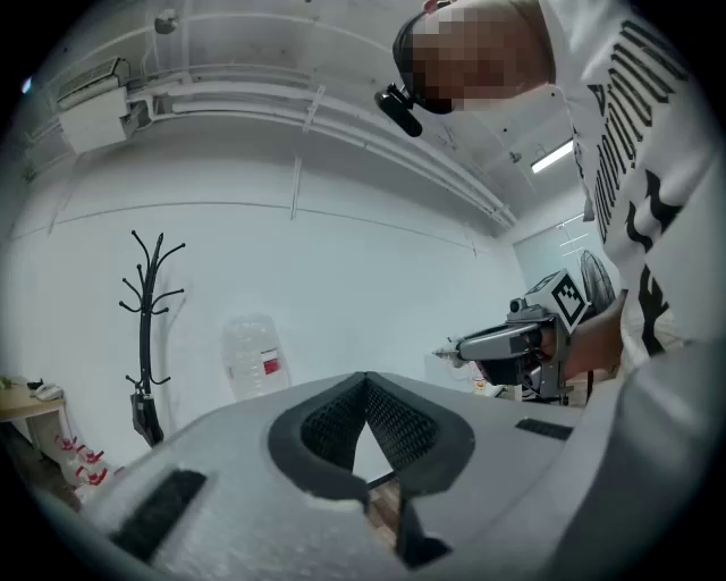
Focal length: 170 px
Prompt: Does the gap between the lens and point (393, 368) exceed 0.5 m? Yes or no?
Response: yes

Prompt: For this image, determine the depth of point (296, 250). I need it in meters.
Response: 1.1 m

Prompt: How far do you reckon point (412, 321) is from point (393, 368) (meters)?
Response: 0.4 m

Prompt: How much depth separates point (334, 295) from point (401, 196) (meters)?
Response: 0.7 m

